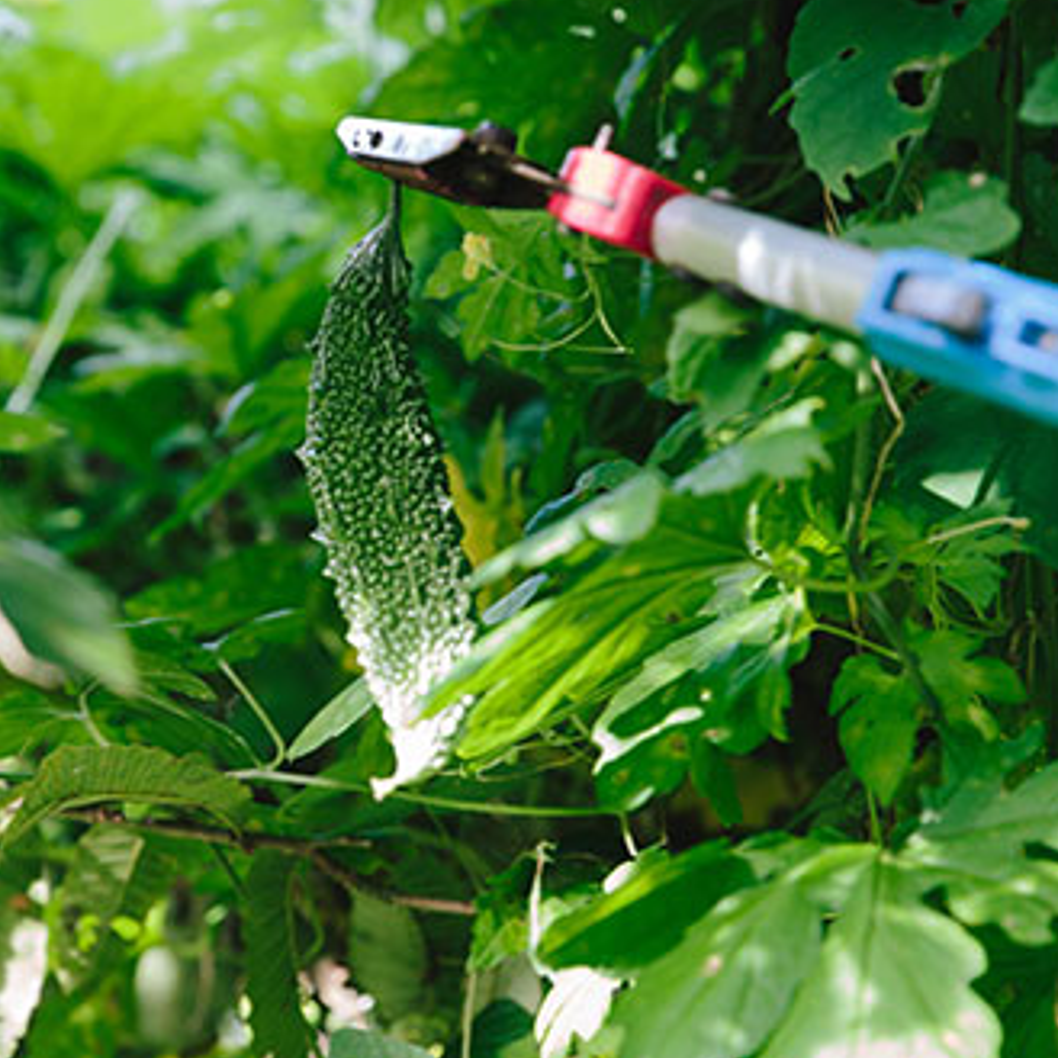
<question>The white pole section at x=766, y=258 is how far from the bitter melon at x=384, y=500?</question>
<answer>Approximately 0.186 m.</answer>
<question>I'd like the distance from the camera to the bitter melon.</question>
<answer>The bitter melon sits about 0.868 m away.</answer>
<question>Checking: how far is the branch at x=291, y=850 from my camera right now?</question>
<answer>It's about 1.049 m away.</answer>
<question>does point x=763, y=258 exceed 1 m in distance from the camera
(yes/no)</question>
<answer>no</answer>
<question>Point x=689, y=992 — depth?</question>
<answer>I'd estimate 0.765 m.</answer>
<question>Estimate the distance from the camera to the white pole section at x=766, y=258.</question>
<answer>Estimated at 0.746 m.</answer>
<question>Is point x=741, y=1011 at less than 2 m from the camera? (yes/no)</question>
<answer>yes</answer>
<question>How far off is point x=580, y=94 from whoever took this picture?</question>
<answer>About 1.178 m from the camera.</answer>
